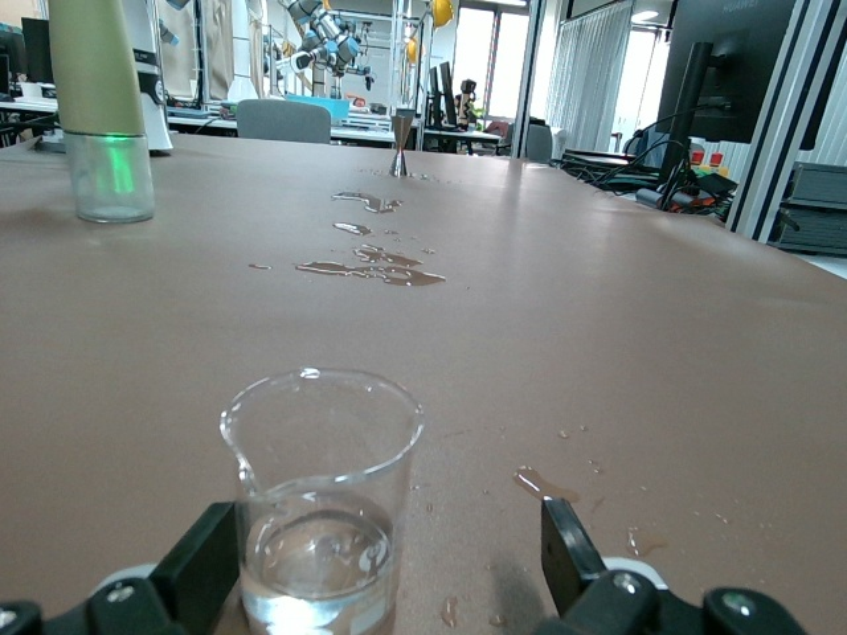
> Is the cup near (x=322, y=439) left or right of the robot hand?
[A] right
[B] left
B
